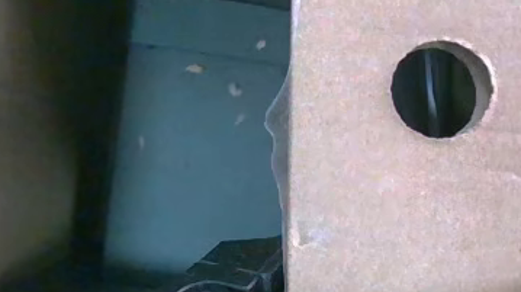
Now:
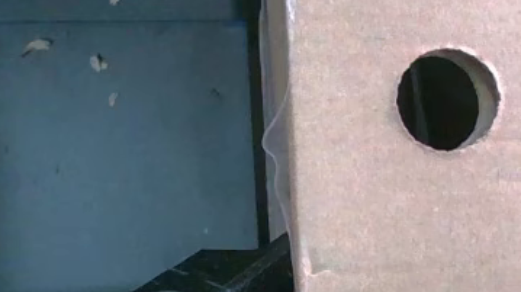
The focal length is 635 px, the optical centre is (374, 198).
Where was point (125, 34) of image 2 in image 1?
[260, 71]
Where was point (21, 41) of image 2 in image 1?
[182, 64]
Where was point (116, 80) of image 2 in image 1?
[246, 105]
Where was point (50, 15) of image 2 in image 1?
[209, 49]
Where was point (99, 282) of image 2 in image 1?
[198, 259]
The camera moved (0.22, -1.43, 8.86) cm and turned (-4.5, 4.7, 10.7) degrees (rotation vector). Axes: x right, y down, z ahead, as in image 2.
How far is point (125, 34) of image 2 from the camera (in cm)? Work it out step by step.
Same point in image 1: (260, 71)
Lens distortion: small
With the camera's turn undone = (260, 71) rotated by (4.5, -4.7, -10.7) degrees = (176, 45)
Shift in x = 176 − 125 = 51 px
Pixels from centre = 176 − 374 = -198 px
Depth = (focal length × move right − pixels from centre × move ahead) ÷ shift = (635 × 0.22 − (-198) × 8.86) ÷ 51 = (139.7 − (-1754.28)) ÷ 51 = 1893.98 ÷ 51 = 37.1 cm
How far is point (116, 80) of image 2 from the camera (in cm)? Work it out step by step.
Same point in image 1: (246, 105)
Lens distortion: small
With the camera's turn undone = (246, 105) rotated by (4.5, -4.7, -10.7) degrees = (168, 82)
Shift in x = 168 − 116 = 52 px
Pixels from centre = 168 − 374 = -206 px
Depth = (focal length × move right − pixels from centre × move ahead) ÷ shift = (635 × 0.22 − (-206) × 8.86) ÷ 52 = (139.7 − (-1825.16)) ÷ 52 = 1964.86 ÷ 52 = 37.8 cm
